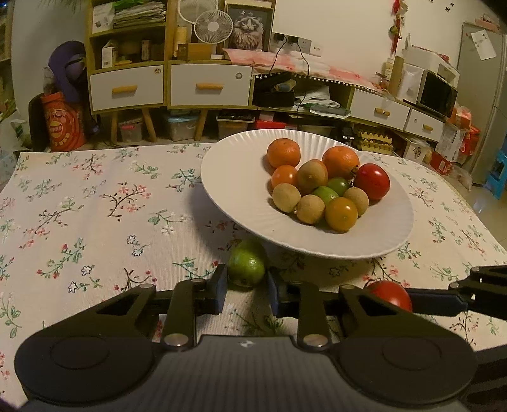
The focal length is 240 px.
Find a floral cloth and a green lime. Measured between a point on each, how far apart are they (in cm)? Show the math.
Floral cloth: pixel (95, 206), depth: about 20.1 cm
Green lime: pixel (247, 268), depth: about 14.7 cm
Gap in the image plane: about 15.7 cm
Depth gap = 20.1 - 14.7 = 5.4 cm
Distance = sqrt(gap in the image plane^2 + depth gap^2) = sqrt(15.7^2 + 5.4^2) = 16.6 cm
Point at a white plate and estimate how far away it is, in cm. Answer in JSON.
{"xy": [228, 171], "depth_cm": 22.3}
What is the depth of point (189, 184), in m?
0.245
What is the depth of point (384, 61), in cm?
112.3
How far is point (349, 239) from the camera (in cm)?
17.3
